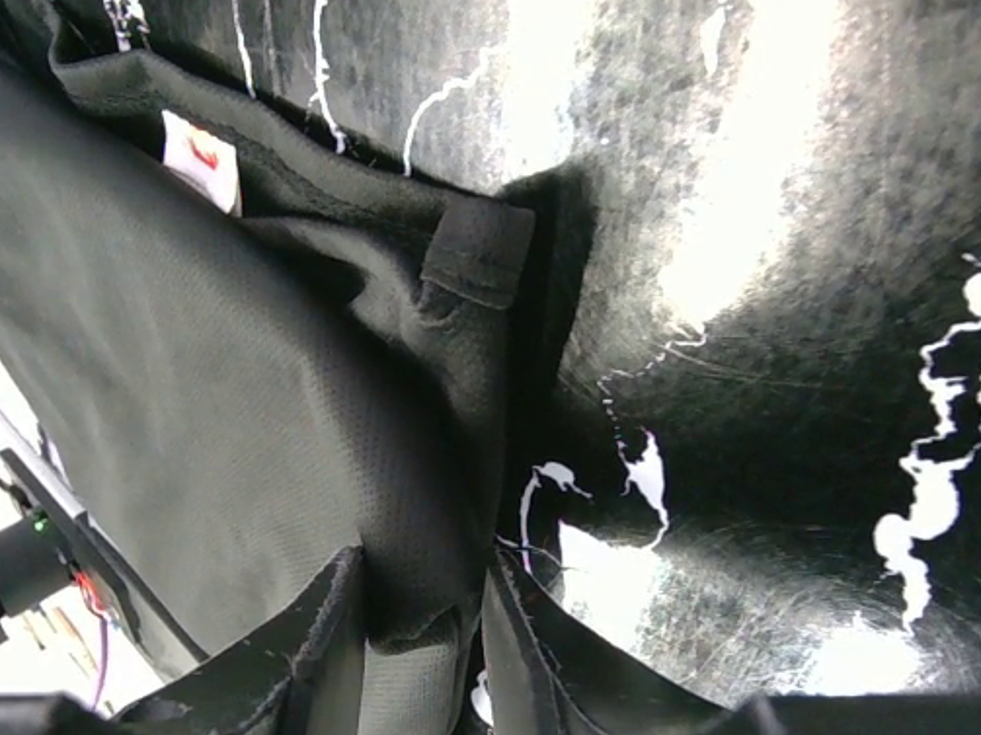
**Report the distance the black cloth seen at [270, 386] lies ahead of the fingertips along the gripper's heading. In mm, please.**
33

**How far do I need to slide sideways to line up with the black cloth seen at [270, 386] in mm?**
left 31

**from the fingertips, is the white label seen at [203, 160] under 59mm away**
no

